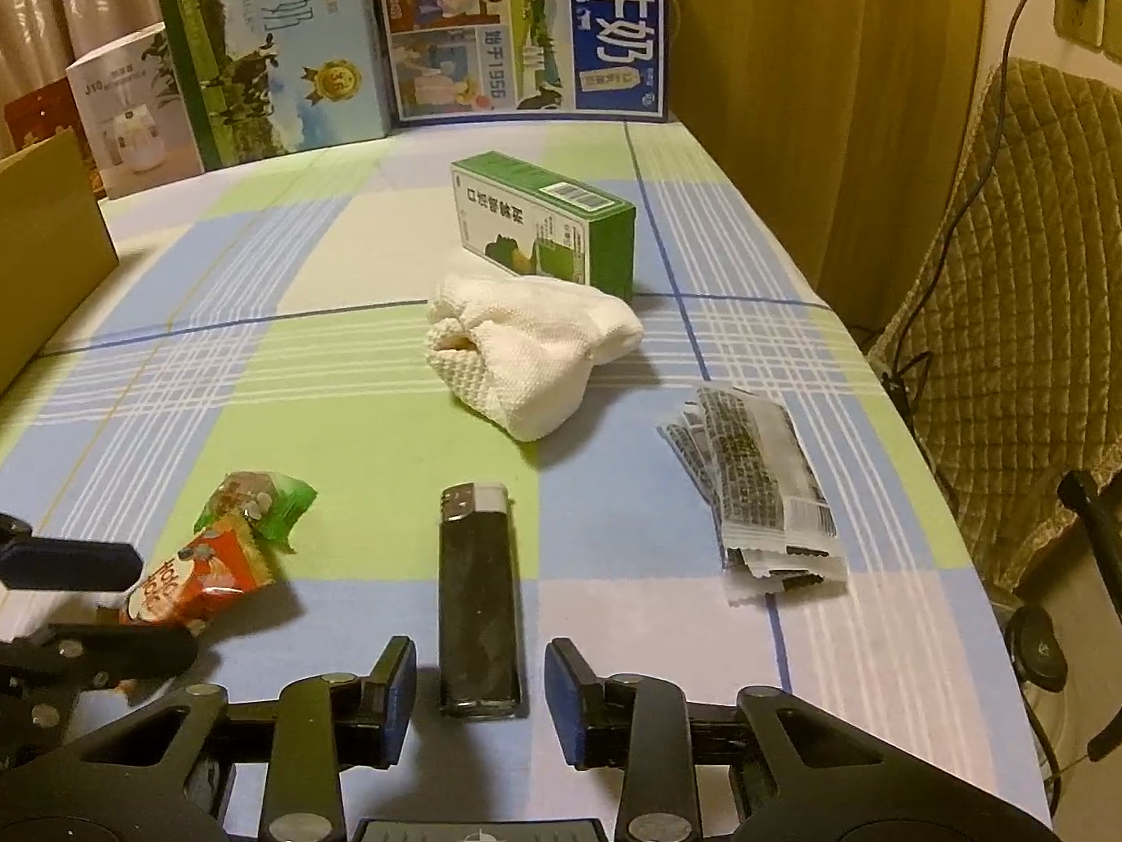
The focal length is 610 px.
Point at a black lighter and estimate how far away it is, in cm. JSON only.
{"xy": [478, 595], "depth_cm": 18.0}
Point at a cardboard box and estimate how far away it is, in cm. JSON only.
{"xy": [0, 277], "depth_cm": 29.2}
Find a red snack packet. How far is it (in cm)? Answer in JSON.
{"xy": [219, 565], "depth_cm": 17.9}
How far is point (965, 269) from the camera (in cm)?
53.5
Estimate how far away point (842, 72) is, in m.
0.513
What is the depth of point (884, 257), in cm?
71.0
